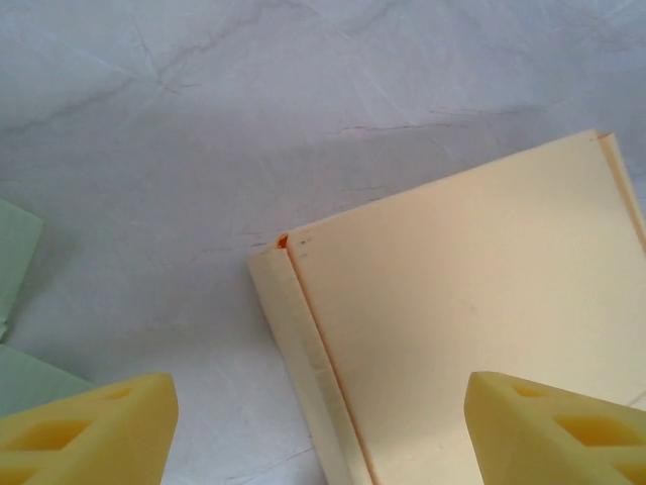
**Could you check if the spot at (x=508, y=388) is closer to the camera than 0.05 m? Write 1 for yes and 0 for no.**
0

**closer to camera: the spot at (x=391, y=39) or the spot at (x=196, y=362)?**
the spot at (x=196, y=362)

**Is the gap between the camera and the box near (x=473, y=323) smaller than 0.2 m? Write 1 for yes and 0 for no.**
1

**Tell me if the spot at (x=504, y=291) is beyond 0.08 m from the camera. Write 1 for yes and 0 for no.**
1

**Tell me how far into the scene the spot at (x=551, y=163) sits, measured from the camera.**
0.148 m

